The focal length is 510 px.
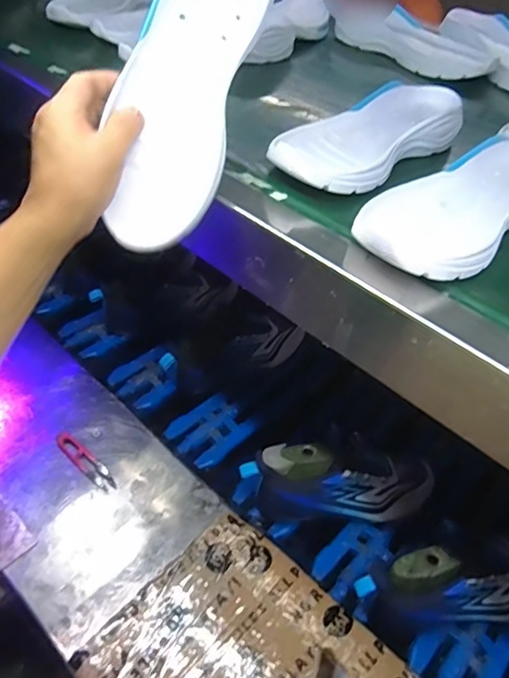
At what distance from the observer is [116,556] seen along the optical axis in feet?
1.93

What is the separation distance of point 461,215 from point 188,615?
0.48 m

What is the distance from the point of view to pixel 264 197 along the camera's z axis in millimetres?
475

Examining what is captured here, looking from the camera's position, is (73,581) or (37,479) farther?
(37,479)

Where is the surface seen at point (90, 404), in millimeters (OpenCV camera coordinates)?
(-233, 93, 728)

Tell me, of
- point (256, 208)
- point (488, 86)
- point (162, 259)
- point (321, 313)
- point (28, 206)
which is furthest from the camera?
point (162, 259)

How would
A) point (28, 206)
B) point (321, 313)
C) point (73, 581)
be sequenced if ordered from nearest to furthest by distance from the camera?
point (28, 206) → point (321, 313) → point (73, 581)

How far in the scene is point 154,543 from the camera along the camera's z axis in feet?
1.96

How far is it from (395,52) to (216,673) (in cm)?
83.2

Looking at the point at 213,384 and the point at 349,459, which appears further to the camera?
the point at 213,384

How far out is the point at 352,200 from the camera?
17.82 inches

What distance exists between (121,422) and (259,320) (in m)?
0.27

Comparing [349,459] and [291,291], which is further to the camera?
[349,459]

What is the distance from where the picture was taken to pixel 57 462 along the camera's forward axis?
65.8 cm

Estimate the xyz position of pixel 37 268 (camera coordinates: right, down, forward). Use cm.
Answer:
(-15.8, -5.1, 37.3)

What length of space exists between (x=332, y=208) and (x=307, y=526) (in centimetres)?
60.5

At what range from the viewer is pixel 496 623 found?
23.92 inches

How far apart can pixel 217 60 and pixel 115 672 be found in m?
0.57

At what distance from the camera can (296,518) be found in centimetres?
66.8

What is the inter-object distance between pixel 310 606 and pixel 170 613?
15.2 cm

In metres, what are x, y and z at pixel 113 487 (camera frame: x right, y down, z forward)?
(-0.178, 0.188, 0.647)

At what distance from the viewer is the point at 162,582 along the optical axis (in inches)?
22.31

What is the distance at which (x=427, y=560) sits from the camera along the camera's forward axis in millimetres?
555
